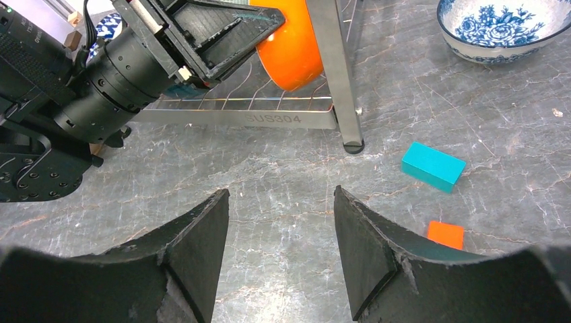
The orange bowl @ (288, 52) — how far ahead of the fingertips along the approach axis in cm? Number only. 16.0
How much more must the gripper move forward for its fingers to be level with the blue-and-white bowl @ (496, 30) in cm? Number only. 23.9
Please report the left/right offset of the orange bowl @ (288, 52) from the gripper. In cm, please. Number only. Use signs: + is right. +0.5
